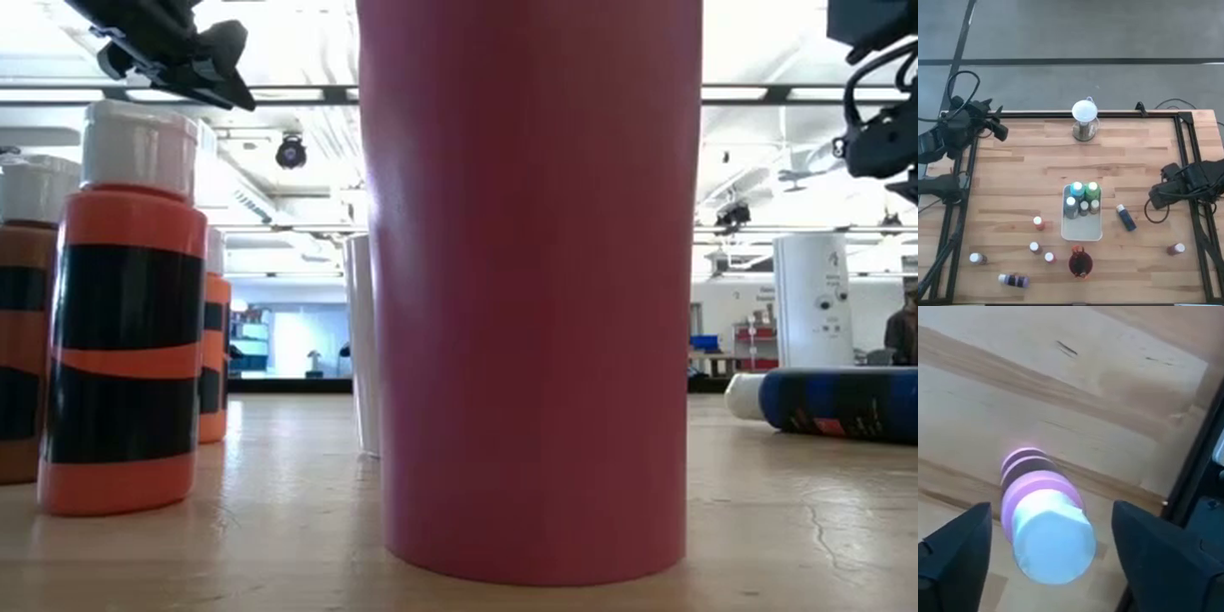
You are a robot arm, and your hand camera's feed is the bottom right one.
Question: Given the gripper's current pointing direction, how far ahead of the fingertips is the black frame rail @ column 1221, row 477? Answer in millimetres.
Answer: Close to 67 mm.

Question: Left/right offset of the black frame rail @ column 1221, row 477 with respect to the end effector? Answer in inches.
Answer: Probably 3.9 in right.

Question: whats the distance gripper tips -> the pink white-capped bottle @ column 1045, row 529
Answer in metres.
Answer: Approximately 0.017 m.

